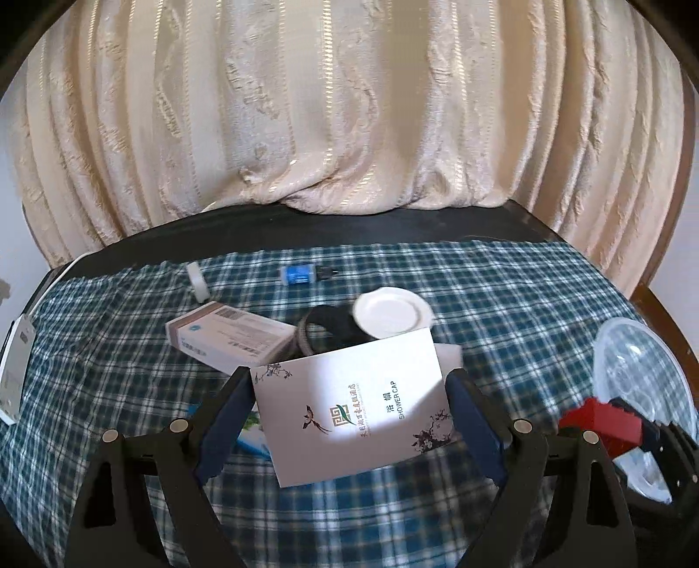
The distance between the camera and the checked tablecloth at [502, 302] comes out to 26.2 cm.
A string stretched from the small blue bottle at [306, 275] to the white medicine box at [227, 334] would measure 10.9 cm.
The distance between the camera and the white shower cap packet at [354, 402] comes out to 10.1 cm.
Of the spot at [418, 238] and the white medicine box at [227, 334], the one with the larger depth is the spot at [418, 238].
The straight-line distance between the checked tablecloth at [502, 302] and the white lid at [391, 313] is 13.7 cm.
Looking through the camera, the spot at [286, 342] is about 19.6 cm away.
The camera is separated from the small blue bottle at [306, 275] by 27.2 cm.
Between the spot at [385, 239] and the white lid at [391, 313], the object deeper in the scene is the spot at [385, 239].
